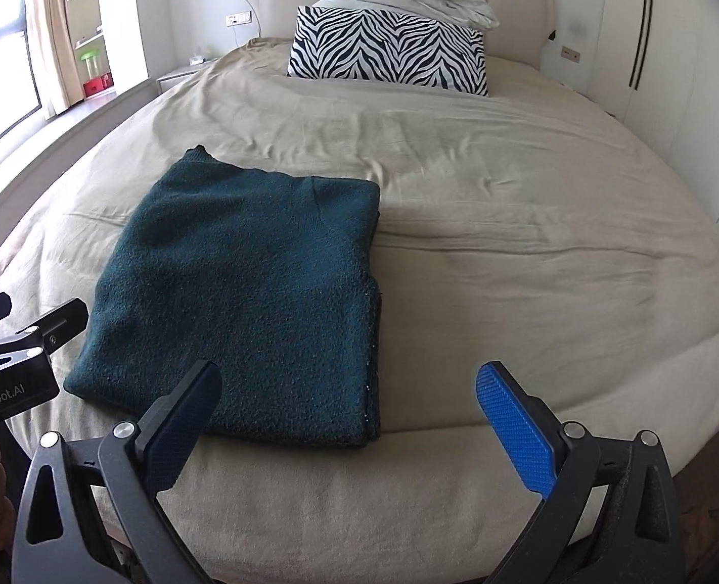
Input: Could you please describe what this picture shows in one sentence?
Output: A gripper with blue-padded fingers is positioned in front of a beige bed with a folded dark teal cloth on it and a patterned pillow at the far end.
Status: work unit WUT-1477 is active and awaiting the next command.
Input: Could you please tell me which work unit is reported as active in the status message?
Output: The active work unit is WUT-1477.
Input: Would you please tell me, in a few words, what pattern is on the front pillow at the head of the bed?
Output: Black and white zebra stripes
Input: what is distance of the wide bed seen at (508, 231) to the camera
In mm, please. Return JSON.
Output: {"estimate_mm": 318}
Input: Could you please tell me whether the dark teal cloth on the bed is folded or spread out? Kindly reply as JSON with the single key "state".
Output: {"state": "folded"}
